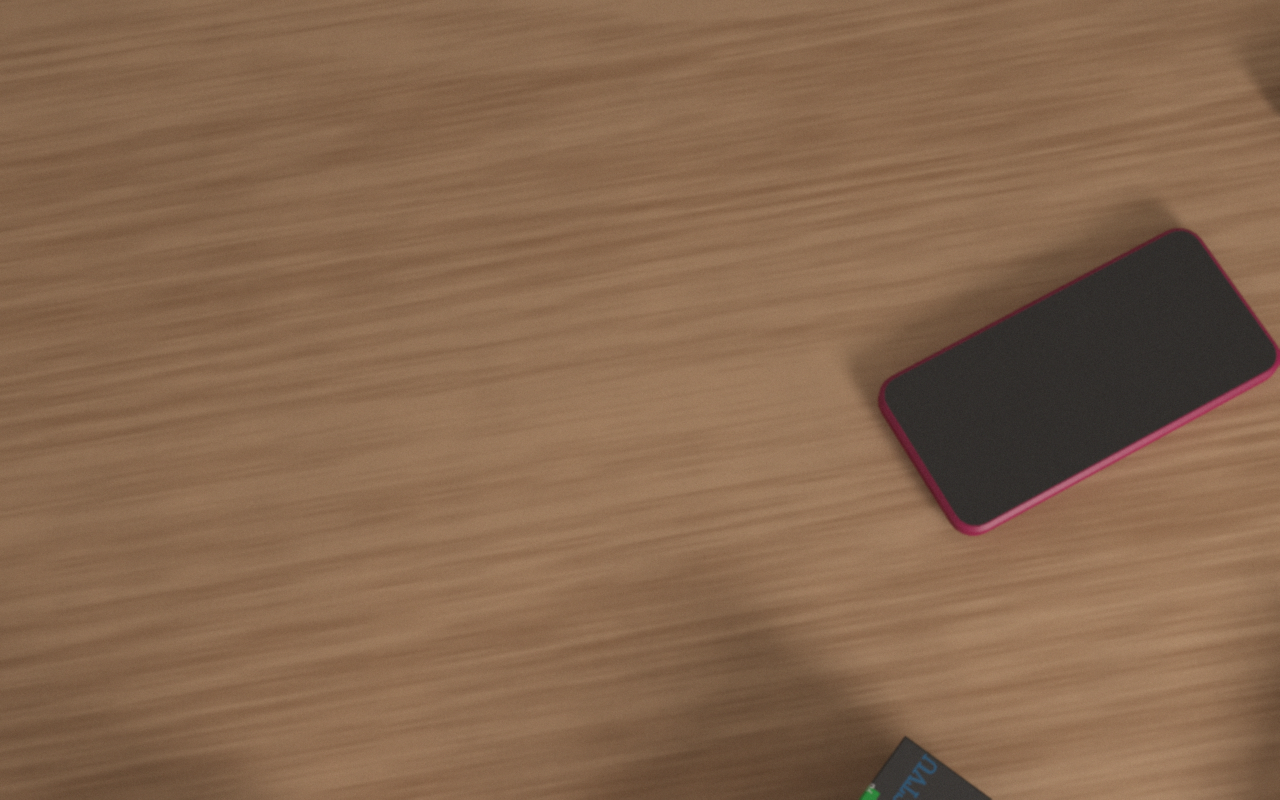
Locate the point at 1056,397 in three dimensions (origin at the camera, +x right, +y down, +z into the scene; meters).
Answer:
(0.156, -0.001, 0.720)

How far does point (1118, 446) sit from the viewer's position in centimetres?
71.3

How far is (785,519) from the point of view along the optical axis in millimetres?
717

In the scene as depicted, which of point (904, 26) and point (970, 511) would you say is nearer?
point (970, 511)

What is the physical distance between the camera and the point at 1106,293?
0.734 m

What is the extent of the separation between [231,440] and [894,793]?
0.285m

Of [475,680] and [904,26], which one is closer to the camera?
[475,680]

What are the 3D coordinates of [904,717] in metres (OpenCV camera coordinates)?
(0.095, 0.114, 0.690)

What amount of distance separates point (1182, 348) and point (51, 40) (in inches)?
18.75

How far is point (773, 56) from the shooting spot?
785 mm

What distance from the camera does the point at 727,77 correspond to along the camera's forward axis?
783 millimetres

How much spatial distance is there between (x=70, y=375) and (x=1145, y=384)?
41.4 centimetres

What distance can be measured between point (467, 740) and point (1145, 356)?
0.291 meters

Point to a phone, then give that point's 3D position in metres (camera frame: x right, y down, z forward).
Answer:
(1077, 380), at (0.165, -0.007, 0.722)

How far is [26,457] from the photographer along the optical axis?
0.740 meters

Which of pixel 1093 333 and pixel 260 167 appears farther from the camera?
pixel 260 167

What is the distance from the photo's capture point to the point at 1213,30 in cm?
78.0

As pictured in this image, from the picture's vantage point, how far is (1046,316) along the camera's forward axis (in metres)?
0.732
